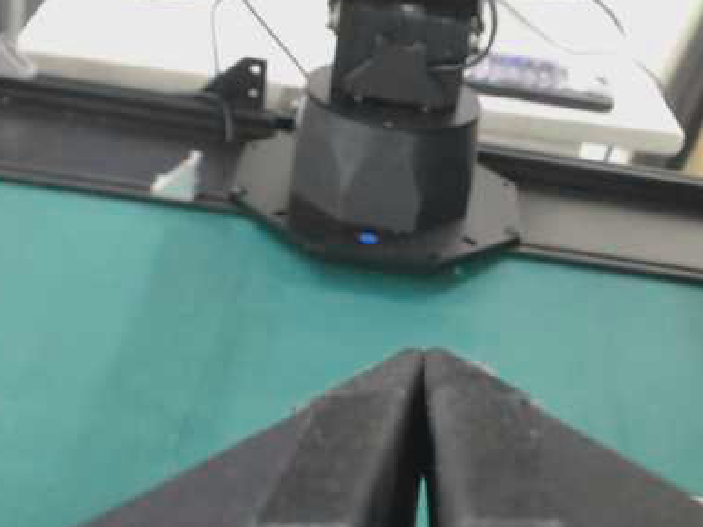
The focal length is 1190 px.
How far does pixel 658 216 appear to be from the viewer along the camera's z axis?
918 millimetres

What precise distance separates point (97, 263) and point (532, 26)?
76.6 cm

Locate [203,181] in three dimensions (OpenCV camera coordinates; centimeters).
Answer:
(-10.5, -5.8, 86.2)

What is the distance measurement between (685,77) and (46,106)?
3.763 feet

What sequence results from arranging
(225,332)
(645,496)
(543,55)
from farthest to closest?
1. (543,55)
2. (225,332)
3. (645,496)

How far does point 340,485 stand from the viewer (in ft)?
0.32

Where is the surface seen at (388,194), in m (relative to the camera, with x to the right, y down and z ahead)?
(0.024, -0.046, 0.789)

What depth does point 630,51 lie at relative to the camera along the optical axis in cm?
133.7

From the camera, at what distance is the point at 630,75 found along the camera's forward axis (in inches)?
49.80

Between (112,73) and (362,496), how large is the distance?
1020mm

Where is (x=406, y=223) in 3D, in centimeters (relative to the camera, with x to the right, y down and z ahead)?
(3.7, -2.7, 80.0)

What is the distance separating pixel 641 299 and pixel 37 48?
57.9cm

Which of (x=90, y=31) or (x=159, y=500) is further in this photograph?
(x=90, y=31)

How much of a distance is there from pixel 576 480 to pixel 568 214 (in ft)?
2.67

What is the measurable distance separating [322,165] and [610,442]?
0.919 ft

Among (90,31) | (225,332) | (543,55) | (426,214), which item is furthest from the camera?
(543,55)

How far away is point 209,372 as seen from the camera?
648 mm

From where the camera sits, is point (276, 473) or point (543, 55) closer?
point (276, 473)

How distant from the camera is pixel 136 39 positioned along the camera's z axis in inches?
44.35

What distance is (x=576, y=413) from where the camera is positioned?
663 millimetres

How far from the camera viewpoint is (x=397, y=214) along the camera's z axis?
796 mm

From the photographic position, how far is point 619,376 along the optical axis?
705 mm

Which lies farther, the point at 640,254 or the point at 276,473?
the point at 640,254
